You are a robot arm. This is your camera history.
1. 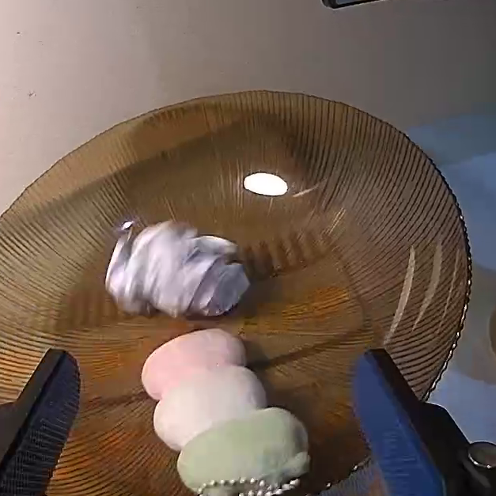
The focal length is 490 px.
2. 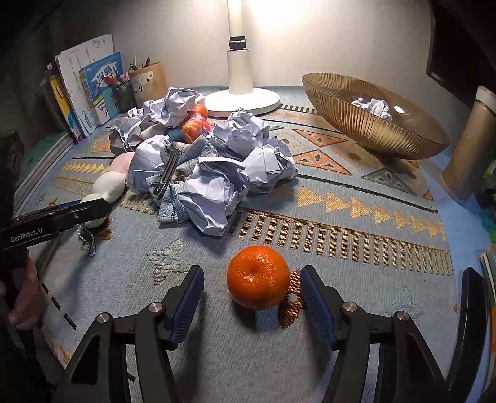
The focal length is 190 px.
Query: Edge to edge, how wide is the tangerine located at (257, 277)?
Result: 3.7 cm
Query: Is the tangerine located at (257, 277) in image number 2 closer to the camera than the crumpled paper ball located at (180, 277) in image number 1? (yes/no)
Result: yes
